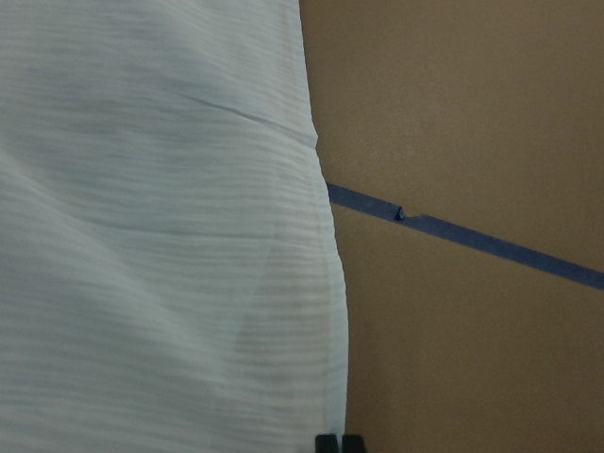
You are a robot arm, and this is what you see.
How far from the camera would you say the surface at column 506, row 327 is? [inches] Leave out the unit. 8.6
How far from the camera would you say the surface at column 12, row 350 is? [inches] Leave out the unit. 6.6
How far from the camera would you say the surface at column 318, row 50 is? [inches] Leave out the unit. 9.7
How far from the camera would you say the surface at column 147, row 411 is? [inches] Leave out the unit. 6.8
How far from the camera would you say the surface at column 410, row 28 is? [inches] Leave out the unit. 10.4
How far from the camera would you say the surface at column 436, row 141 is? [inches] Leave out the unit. 9.6
